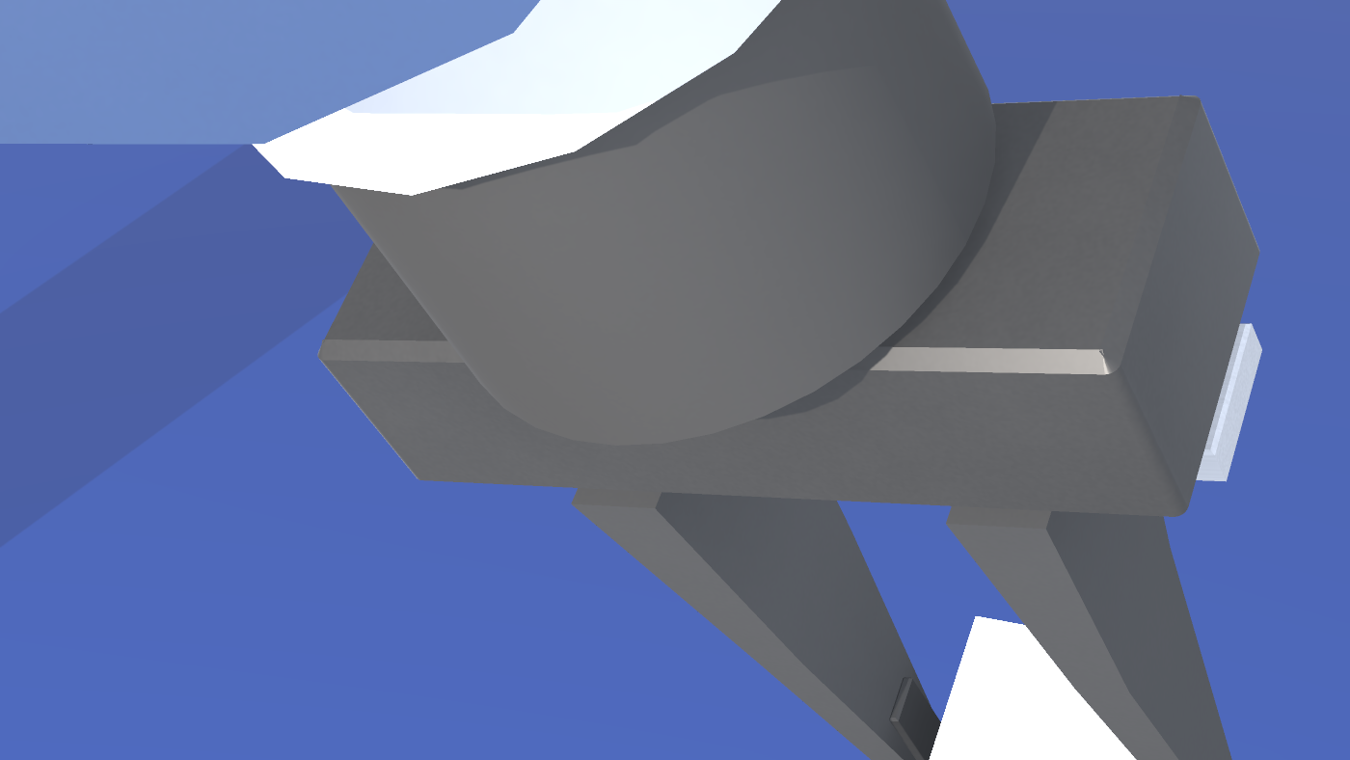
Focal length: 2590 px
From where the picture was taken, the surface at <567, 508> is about 876 millimetres away.
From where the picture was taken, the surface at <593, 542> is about 861 millimetres away.
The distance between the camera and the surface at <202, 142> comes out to 207 millimetres.
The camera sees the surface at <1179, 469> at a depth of 286 millimetres.
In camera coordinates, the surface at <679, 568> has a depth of 350 millimetres.
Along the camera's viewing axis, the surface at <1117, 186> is 284 millimetres out.
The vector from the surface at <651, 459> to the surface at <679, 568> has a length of 35 millimetres.
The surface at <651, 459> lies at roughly 318 millimetres from the camera.
